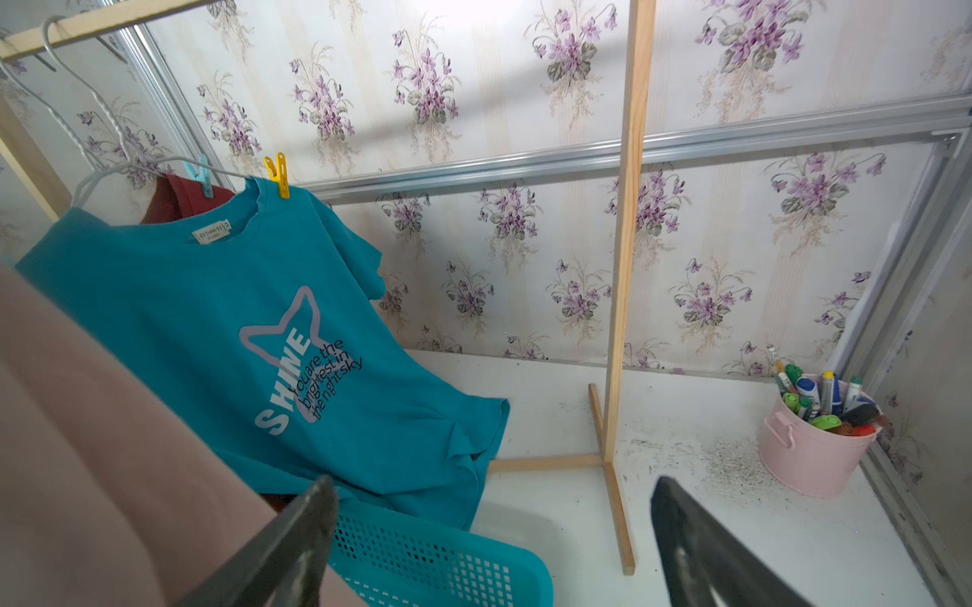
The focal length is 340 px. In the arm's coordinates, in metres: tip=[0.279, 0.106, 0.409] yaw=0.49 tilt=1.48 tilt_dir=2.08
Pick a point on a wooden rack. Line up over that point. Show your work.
Wooden rack: at (626, 263)
Where the gripper would land: below the image
Error right in the image ~ 0.120 m
Error up in the image ~ 0.251 m
Image right, in the arm's axes = (cos(yaw), sin(yaw)) = (cos(0.49), sin(0.49)) = (0.882, 0.471)
Image up, in the arm's axes = (-sin(yaw), cos(yaw)) = (-0.471, 0.882)
Move = error right * image right + error up * image up = 0.120 * (0.882, 0.471) + 0.251 * (-0.471, 0.882) = (-0.012, 0.278) m
Target = tip + move = (0.279, 0.106) + (-0.012, 0.278) = (0.267, 0.384) m
Distance to move = sqrt((-0.012)**2 + 0.278**2) = 0.278 m
Lined up to begin with (within 0.02 m)? 0.278 >= 0.02, so no
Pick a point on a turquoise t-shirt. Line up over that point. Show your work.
Turquoise t-shirt: at (210, 295)
Where the gripper would land: below the image
Error right in the image ~ -0.310 m
Error up in the image ~ 0.252 m
Image right, in the arm's axes = (cos(yaw), sin(yaw)) = (cos(0.49), sin(0.49)) = (0.882, 0.471)
Image up, in the arm's axes = (-sin(yaw), cos(yaw)) = (-0.471, 0.882)
Move = error right * image right + error up * image up = -0.310 * (0.882, 0.471) + 0.252 * (-0.471, 0.882) = (-0.392, 0.076) m
Target = tip + move = (0.279, 0.106) + (-0.392, 0.076) = (-0.113, 0.182) m
Distance to move = sqrt((-0.392)**2 + 0.076**2) = 0.399 m
Lined up to begin with (within 0.02 m)? 0.399 >= 0.02, so no
